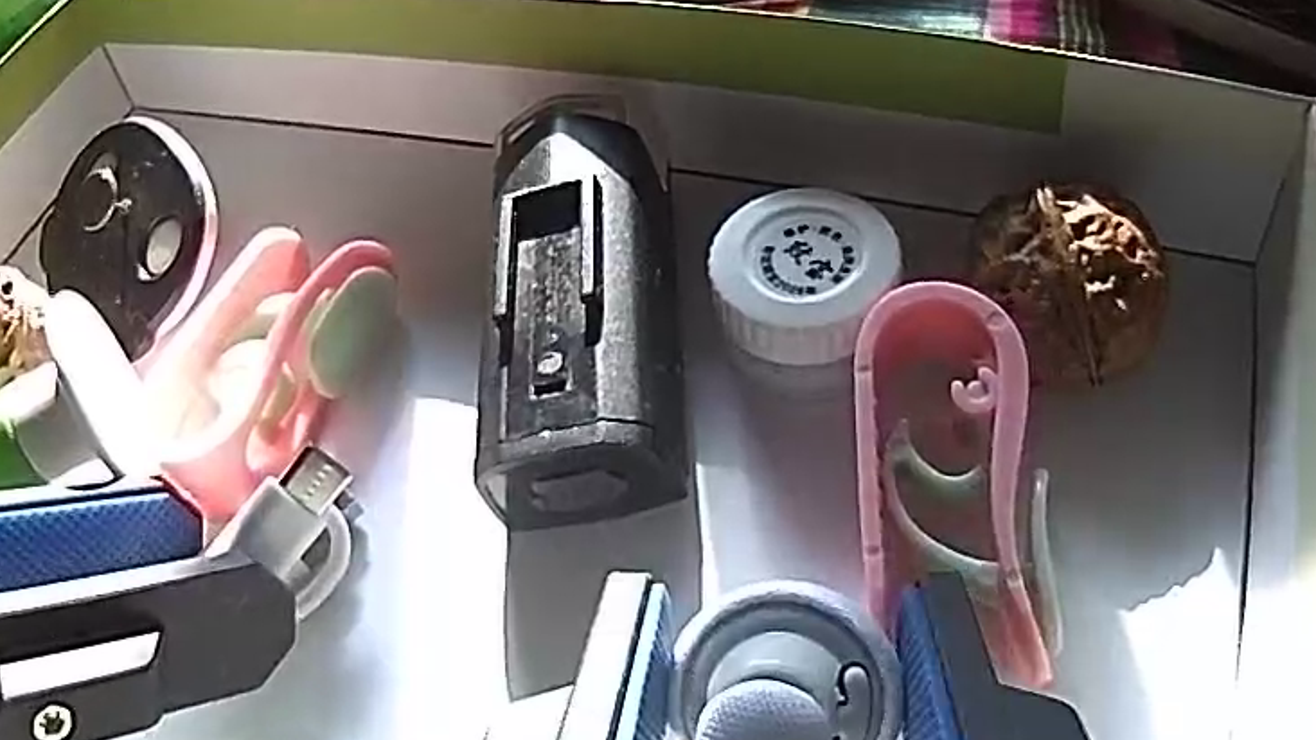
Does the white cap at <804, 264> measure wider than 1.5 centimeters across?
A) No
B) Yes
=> B)
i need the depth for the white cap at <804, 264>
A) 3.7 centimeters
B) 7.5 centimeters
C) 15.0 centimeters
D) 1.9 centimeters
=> C)
